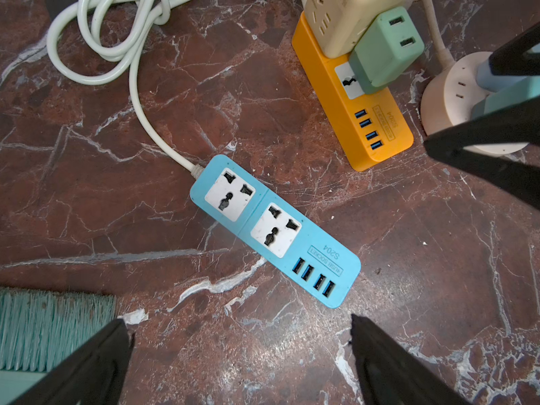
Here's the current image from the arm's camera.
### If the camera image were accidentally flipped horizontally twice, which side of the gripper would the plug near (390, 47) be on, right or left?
right

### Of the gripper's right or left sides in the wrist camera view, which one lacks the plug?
left

